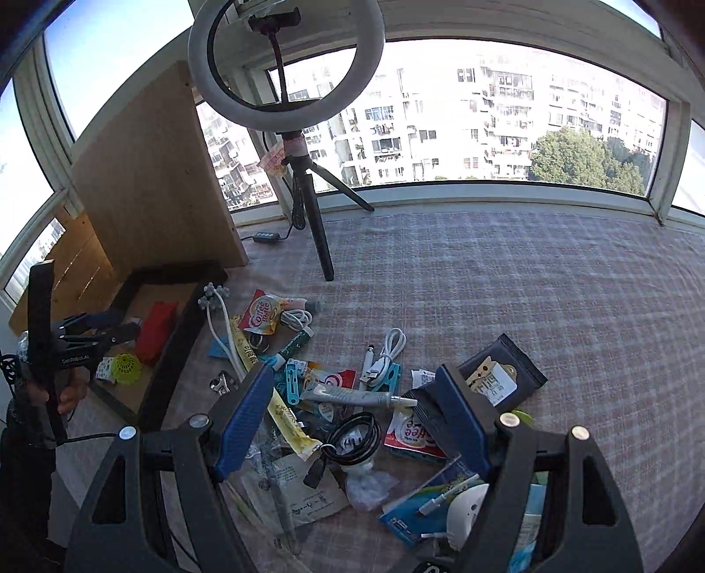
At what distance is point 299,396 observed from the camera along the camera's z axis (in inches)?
11.18

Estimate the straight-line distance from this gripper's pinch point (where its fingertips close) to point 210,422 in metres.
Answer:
0.07

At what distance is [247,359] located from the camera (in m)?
0.31

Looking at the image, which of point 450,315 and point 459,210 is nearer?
point 450,315

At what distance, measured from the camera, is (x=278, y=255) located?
1.586 ft

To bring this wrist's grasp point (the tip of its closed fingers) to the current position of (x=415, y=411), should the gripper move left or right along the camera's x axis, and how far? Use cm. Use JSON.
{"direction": "right", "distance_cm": 5.7}

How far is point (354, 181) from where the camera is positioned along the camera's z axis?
1.701ft

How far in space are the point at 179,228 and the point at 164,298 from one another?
0.16 m

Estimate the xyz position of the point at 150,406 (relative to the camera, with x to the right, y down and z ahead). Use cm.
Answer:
(-29.6, 16.4, 28.8)

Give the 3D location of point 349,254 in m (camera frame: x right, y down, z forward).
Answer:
(-0.007, -0.065, 0.440)

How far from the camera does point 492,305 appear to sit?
319mm

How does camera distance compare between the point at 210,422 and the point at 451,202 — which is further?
the point at 451,202

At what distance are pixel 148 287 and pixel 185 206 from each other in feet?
0.93

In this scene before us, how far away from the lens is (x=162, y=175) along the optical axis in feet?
1.26

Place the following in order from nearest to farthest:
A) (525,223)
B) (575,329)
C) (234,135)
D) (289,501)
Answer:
(289,501) < (575,329) < (525,223) < (234,135)

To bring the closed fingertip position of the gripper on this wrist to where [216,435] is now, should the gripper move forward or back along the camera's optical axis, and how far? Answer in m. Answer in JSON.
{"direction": "back", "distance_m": 0.062}

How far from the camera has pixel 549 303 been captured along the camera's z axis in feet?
0.97

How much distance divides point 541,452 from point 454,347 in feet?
0.81

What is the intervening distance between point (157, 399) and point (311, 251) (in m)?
0.36

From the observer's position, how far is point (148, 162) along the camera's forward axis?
36.7 centimetres

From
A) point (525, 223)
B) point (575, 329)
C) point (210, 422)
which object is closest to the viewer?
point (210, 422)

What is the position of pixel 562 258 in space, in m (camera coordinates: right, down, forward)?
(0.330, -0.057, 0.333)

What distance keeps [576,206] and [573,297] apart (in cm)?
26.2

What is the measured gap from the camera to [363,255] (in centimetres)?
43.1

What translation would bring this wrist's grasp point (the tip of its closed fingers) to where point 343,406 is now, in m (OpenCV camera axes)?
(-0.011, 0.080, 0.135)

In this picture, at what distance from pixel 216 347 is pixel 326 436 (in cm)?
22.7

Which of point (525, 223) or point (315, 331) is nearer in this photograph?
point (315, 331)
